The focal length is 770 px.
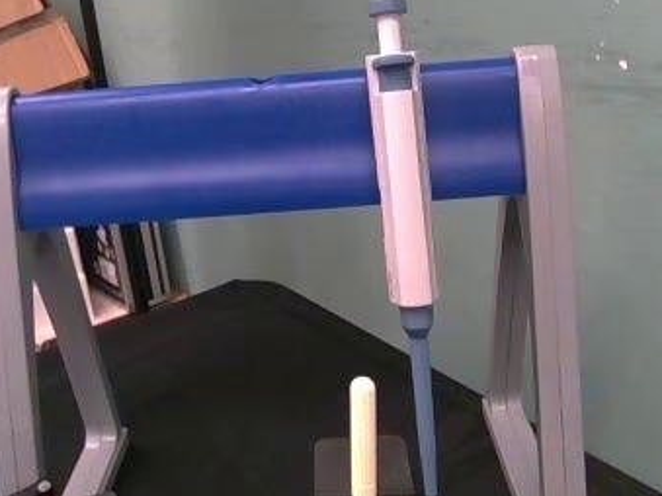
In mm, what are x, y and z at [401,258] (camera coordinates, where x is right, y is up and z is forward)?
(33, -5, 362)

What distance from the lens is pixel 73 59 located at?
159.6 centimetres

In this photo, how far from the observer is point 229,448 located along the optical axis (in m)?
0.55

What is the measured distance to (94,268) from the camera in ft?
5.55

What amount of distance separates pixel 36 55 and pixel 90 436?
1.25m

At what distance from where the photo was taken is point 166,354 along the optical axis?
0.68 metres

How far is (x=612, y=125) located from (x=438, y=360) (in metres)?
0.44

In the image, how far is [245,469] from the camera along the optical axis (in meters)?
0.53

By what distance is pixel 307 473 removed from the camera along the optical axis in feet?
1.71

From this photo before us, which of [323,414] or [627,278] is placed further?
[627,278]

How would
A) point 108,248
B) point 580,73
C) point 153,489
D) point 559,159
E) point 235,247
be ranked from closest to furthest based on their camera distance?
point 559,159 < point 153,489 < point 580,73 < point 235,247 < point 108,248

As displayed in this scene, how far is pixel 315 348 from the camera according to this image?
0.67 m

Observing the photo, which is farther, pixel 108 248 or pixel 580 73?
pixel 108 248

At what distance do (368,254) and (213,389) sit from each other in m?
0.54

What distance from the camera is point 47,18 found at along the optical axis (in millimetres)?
1595

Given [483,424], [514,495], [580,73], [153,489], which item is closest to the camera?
[514,495]

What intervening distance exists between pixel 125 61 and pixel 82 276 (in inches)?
19.26

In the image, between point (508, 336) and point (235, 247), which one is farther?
point (235, 247)

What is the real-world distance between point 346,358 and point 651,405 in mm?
363

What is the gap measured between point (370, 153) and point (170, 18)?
1129 millimetres

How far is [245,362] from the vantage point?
2.143 feet

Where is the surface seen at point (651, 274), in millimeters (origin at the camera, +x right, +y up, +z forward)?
(311, -25, 757)

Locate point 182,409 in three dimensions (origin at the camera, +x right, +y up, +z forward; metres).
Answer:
(-0.114, -0.123, 0.600)
